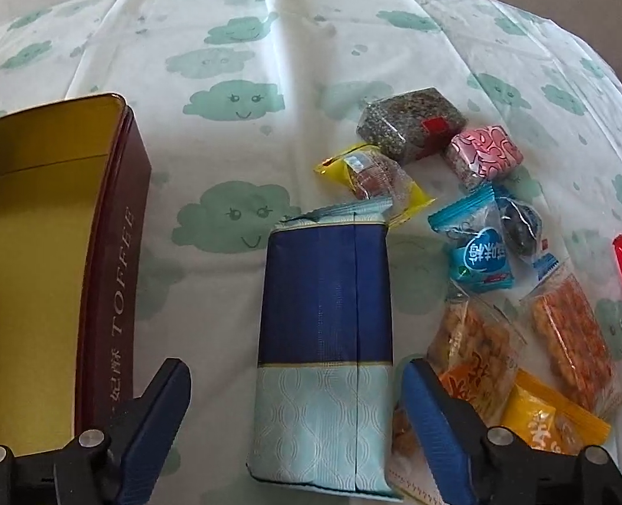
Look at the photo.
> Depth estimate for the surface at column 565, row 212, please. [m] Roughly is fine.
0.22 m.
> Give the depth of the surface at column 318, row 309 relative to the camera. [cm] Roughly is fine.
14 cm.
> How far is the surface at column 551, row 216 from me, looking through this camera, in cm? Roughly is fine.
21 cm.
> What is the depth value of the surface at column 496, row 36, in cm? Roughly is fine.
33 cm.
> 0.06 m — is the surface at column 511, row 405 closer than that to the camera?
No.
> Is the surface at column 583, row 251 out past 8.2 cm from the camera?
Yes.
